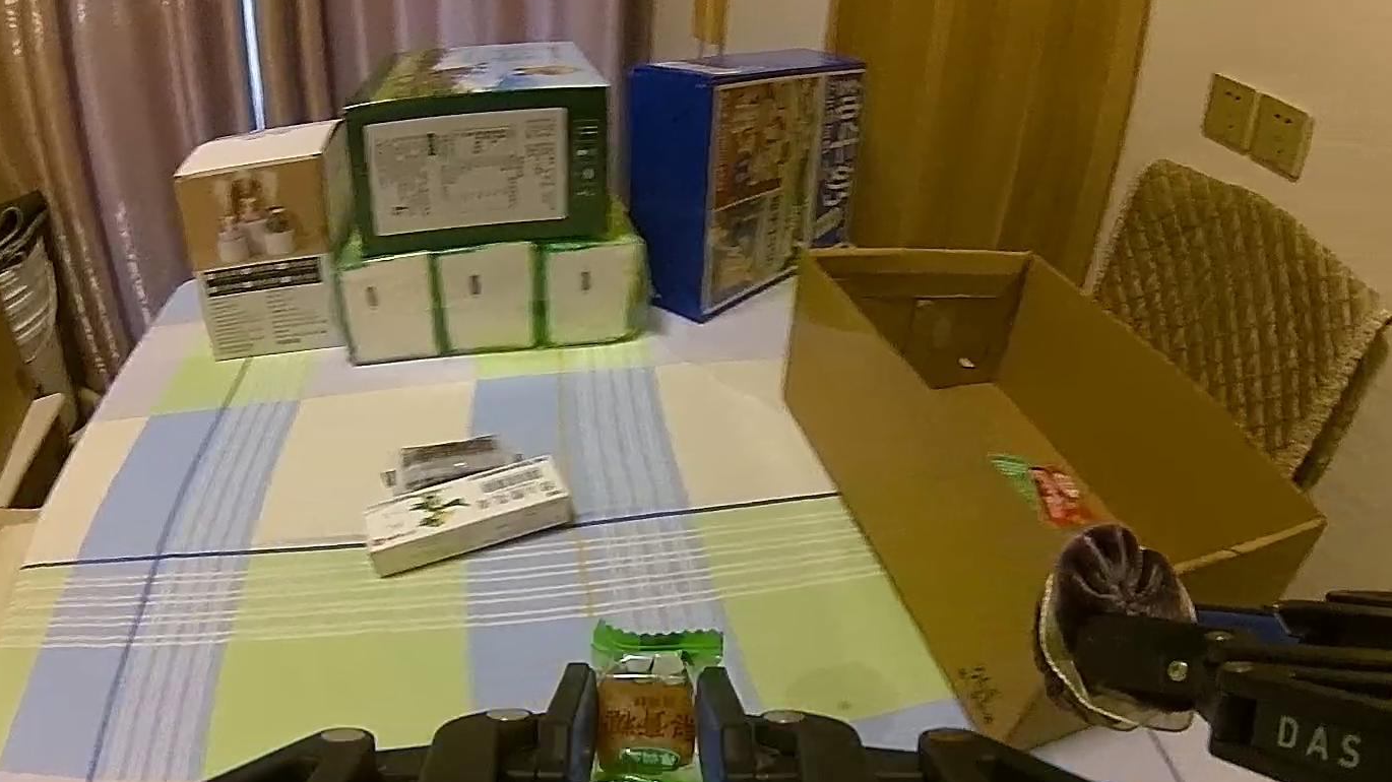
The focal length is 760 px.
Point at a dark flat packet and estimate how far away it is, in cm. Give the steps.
Location: (442, 457)
Opposite edges: (386, 474), (510, 449)
Size in pixels = √((510 - 386)² + (474 - 449)²) = 126 px
Actual size ≈ 8.5 cm
Distance from the camera = focal length · actual size / size in pixels = 760 · 8.5 / 126 = 51.3 cm
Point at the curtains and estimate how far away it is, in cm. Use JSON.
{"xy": [112, 58], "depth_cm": 106.1}
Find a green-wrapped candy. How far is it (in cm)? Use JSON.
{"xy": [653, 718], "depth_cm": 14.3}
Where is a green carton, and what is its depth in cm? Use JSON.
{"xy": [478, 149], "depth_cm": 52.4}
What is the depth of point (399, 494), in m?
0.468
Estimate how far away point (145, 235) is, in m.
1.339
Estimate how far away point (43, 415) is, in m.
1.123
